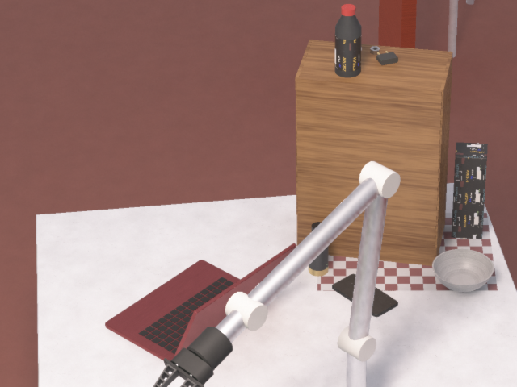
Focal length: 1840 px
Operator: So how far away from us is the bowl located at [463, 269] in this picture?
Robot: The bowl located at [463, 269] sits about 4.10 m away.
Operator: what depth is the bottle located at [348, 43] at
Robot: It's about 3.87 m away.
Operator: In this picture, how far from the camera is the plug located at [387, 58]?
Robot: It's 3.96 m away.
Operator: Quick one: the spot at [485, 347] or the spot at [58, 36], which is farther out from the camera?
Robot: It's the spot at [58, 36].
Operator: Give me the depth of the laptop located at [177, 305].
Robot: The depth is 4.01 m.
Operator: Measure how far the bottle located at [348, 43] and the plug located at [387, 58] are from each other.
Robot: About 0.12 m apart.
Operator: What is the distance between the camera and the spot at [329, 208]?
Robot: Looks like 4.09 m.
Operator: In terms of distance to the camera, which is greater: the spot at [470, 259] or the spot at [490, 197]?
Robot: The spot at [490, 197] is deeper.
